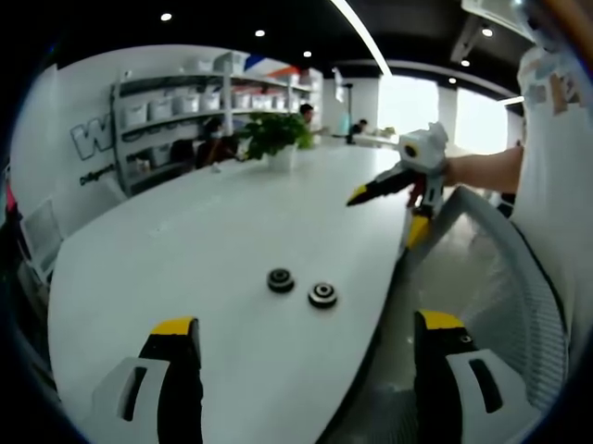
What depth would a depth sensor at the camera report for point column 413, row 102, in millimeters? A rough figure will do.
3782 mm

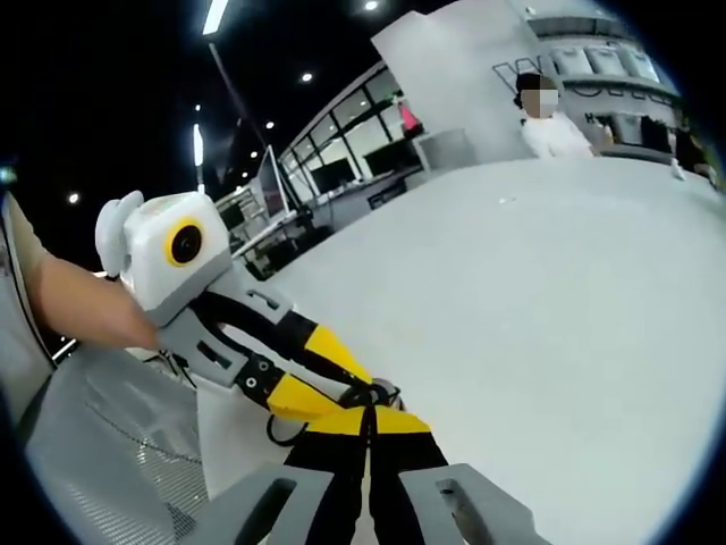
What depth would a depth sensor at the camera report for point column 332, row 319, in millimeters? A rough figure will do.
276 mm

